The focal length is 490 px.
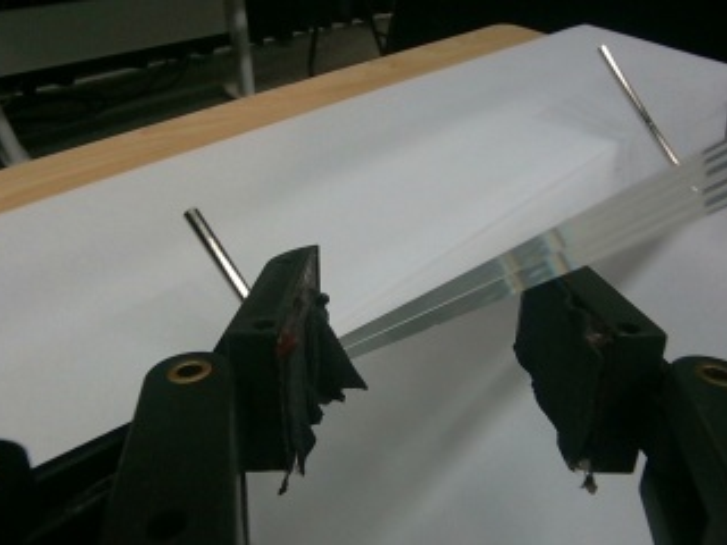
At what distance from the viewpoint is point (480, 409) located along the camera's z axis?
178 mm

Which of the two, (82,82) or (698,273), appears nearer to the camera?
(698,273)

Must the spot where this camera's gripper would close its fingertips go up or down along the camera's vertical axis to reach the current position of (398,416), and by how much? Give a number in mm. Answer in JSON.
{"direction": "down", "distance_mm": 44}

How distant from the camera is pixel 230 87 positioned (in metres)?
1.95

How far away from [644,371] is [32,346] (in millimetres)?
212

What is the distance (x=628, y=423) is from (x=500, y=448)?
10.3cm

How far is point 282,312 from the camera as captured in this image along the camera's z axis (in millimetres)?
80

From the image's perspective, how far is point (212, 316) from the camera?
0.21 m

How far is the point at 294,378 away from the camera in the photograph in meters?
0.08

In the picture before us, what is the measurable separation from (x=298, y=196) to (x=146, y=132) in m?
0.17

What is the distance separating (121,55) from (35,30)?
59.0 cm

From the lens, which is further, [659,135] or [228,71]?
[228,71]

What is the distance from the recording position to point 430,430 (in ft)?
0.56

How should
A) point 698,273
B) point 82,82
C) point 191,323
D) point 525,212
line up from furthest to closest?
point 82,82 > point 525,212 > point 698,273 > point 191,323

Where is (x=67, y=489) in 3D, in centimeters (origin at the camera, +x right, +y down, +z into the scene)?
(-3.6, 2.7, 6.1)

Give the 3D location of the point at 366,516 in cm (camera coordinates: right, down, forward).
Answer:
(0.1, 7.5, 15.0)

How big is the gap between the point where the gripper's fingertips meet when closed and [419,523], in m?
0.08

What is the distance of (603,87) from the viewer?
420 mm

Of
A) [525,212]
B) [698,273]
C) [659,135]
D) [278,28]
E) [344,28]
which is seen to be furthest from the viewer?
[344,28]

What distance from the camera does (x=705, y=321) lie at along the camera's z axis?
0.700 feet

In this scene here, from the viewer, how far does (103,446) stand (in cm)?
6.6

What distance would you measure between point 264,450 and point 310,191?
219 millimetres

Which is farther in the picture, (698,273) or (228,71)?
(228,71)

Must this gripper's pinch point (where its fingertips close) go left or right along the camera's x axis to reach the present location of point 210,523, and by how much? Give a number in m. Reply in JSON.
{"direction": "left", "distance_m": 0.028}

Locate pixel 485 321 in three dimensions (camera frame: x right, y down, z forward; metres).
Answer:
(0.052, 0.021, 0.210)

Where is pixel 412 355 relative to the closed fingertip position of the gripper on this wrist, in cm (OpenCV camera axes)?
(0.7, 2.5, 8.3)

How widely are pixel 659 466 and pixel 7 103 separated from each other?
2.23 meters
